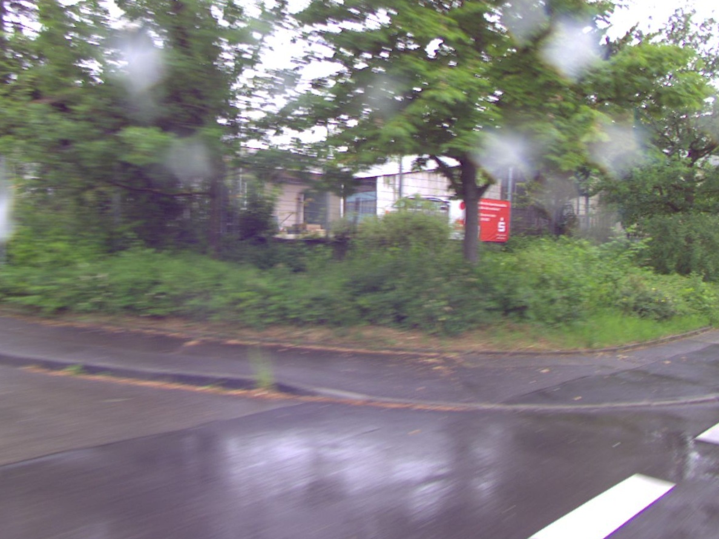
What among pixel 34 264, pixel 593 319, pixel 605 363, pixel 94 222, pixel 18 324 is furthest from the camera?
pixel 593 319

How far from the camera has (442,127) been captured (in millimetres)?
9986

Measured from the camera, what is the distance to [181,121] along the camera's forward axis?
9.11m

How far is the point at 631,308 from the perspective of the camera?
1181cm

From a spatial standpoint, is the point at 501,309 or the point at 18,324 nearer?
the point at 18,324

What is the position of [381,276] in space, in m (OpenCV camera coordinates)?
(0.30, 0.10, 9.07)

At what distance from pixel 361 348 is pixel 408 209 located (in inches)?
271

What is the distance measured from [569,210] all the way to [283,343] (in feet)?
53.1

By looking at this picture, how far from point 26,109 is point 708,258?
626 inches

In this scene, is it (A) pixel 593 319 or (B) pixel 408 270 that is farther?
(A) pixel 593 319

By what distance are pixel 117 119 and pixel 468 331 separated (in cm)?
584

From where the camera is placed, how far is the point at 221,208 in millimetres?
11686

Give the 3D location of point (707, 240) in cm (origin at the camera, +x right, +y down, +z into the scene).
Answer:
(866, -73, 1666)

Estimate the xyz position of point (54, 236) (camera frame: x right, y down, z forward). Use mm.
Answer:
(-4967, -510, 9196)

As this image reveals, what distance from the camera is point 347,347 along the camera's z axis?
7.99m

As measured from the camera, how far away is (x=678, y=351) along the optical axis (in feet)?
31.9

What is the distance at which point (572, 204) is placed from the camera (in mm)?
21629

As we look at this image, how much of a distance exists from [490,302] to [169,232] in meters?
5.75

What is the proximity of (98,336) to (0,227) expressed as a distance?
3037mm

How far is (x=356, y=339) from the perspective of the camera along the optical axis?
8166 mm

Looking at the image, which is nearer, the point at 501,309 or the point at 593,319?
the point at 501,309

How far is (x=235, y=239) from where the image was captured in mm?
11758

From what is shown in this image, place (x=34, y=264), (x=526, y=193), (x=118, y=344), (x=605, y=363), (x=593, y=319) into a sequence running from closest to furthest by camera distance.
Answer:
(x=118, y=344)
(x=605, y=363)
(x=34, y=264)
(x=593, y=319)
(x=526, y=193)
